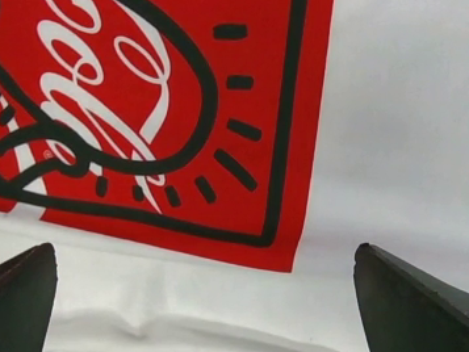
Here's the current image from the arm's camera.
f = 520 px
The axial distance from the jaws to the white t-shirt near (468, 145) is 0.064 m.
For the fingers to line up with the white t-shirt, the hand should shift 0.105 m right.
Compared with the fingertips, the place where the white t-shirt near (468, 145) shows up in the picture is higher.
